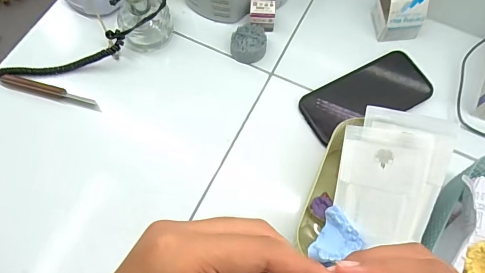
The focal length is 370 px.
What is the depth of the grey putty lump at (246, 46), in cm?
52.2
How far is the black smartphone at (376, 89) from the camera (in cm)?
49.2
